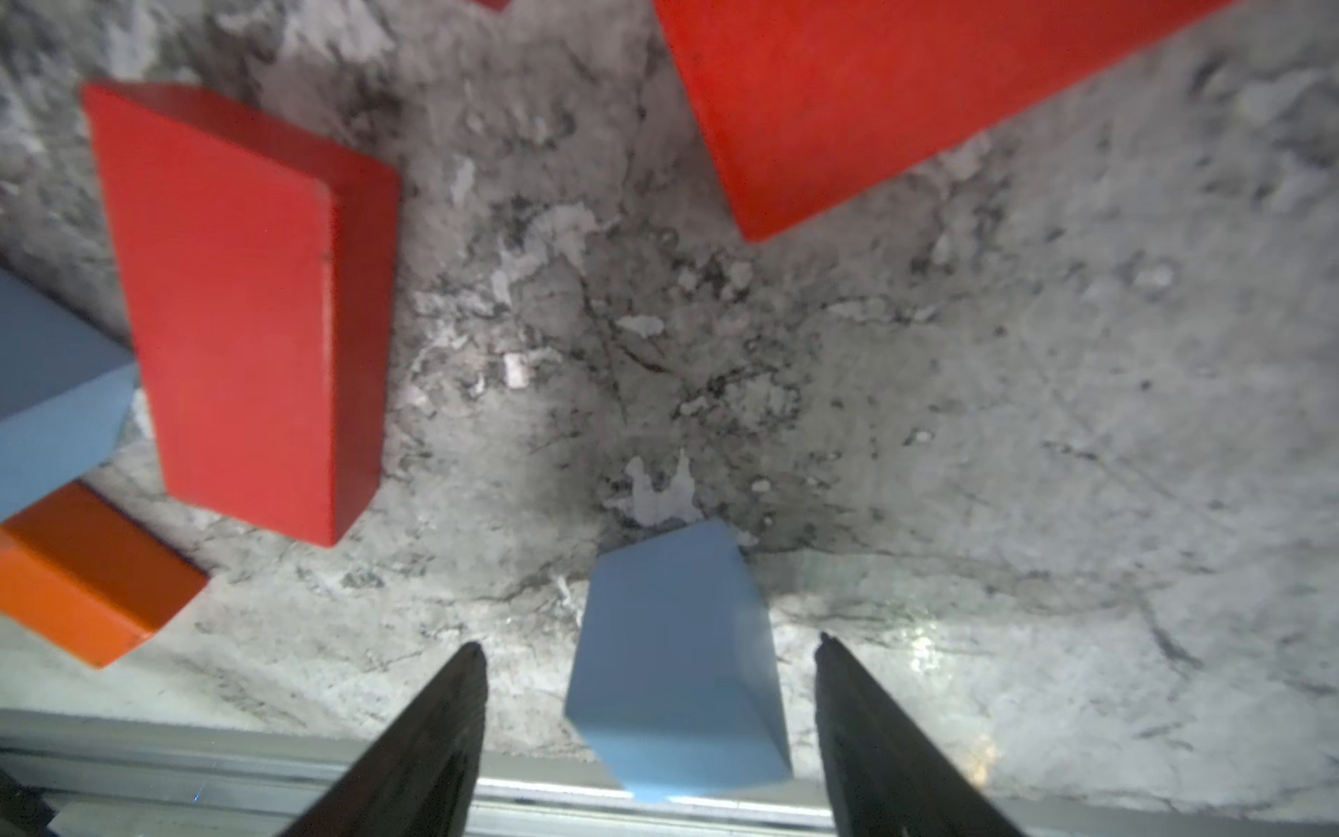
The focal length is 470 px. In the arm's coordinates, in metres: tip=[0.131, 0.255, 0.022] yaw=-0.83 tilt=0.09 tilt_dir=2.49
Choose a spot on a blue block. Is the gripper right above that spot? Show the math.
Blue block: pixel (676, 690)
Spot straight below the gripper: (655, 673)
Gap right in the picture ≈ 0.005 m
Gap up in the picture ≈ 0.013 m (measured parallel to the ground, though from here the point appears below the landing spot)
Picture right, in the arm's axes = (cos(yaw), sin(yaw)) = (cos(-0.83), sin(-0.83)) = (0.675, -0.738)
Picture up, in the arm's axes = (-sin(yaw), cos(yaw)) = (0.738, 0.675)
Move = gap right × picture right + gap up × picture up = 0.005 × (0.675, -0.738) + 0.013 × (0.738, 0.675) = (0.013, 0.005) m
New position = tip + move = (0.131, 0.255) + (0.013, 0.005) = (0.144, 0.260) m
Length of the move = √(0.013² + 0.005²) = 0.014 m
Lined up (within 0.02 m)? 0.014 < 0.02, so yes
